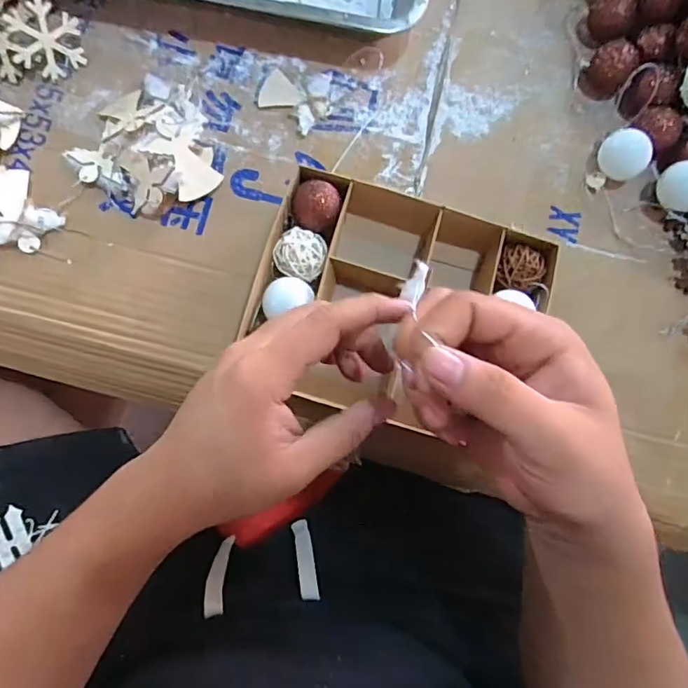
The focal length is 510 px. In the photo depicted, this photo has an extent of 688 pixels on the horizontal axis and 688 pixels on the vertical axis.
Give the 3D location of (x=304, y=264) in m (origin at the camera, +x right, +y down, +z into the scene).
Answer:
(-0.029, -0.058, 0.372)

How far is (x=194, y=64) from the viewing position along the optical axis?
425mm

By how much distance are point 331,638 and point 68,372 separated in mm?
283

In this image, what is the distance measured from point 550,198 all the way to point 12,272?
43.0cm

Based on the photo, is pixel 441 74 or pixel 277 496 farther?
pixel 441 74

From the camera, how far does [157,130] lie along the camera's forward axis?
379mm

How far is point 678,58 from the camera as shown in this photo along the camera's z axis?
1.349 ft

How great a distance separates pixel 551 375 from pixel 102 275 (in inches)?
13.04

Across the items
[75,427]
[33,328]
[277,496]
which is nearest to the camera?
[277,496]

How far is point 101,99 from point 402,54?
255mm

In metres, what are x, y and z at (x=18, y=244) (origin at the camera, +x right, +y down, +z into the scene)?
(-0.244, -0.075, 0.383)

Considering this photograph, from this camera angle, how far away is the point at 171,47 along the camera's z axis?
42.9 cm

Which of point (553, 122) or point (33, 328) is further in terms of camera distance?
point (553, 122)

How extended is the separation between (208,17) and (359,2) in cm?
13.1

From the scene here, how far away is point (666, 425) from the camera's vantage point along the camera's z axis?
15.83 inches

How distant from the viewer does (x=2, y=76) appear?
404 mm

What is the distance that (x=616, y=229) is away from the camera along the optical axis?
17.17 inches

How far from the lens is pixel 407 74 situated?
43.9cm

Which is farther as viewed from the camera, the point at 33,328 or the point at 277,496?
the point at 33,328

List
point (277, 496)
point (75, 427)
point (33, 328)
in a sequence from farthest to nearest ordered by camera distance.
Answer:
point (75, 427)
point (33, 328)
point (277, 496)

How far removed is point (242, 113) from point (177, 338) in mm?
192

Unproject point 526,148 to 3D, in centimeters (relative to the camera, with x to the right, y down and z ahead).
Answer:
(15.5, -16.7, 43.4)

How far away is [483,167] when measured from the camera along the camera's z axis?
1.420 ft
